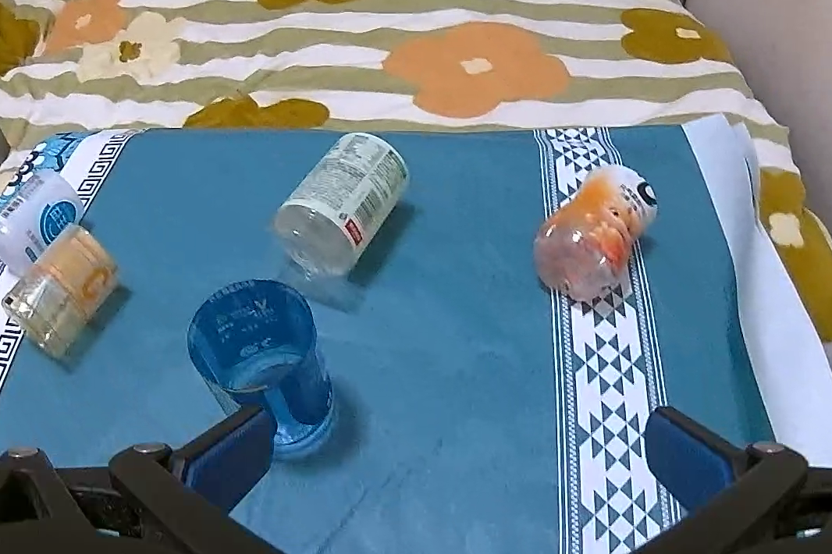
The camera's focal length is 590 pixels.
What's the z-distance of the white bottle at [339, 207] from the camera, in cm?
35.7 cm
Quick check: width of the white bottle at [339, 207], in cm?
5.9 cm
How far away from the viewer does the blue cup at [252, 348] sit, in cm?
30.7 cm
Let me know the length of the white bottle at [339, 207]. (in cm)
10.2 cm
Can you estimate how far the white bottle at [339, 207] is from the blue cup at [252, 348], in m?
0.104 m
